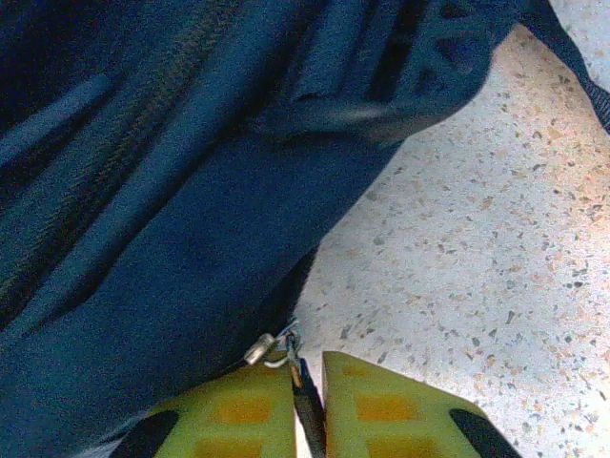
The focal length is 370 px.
Prompt: Would a move to the left bring the gripper in line with the black strap located at (x=540, y=19)?
A) No
B) Yes
Response: A

Prompt: Based on the hand-eye camera, up or down to aim at the black strap located at (x=540, y=19)?
A) down
B) up
Response: B

Prompt: Along the approach axis only, how far from the fingertips to the black strap located at (x=540, y=19)?
A) 0.420 m
B) 0.043 m
C) 0.196 m
D) 0.091 m
Response: D

